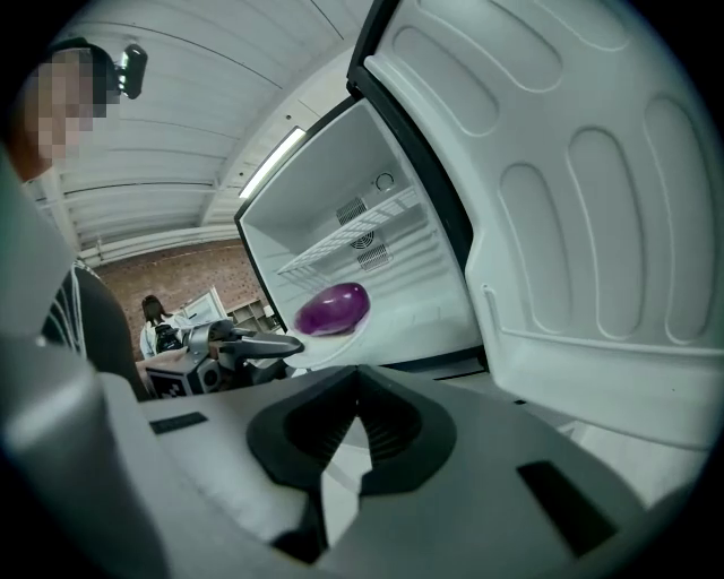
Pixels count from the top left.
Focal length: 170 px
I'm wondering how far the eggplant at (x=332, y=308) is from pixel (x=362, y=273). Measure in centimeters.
34.3

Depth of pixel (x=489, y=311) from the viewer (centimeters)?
12.0

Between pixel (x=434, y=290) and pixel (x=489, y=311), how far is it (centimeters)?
33.0

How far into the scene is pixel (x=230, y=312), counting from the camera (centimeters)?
239.5

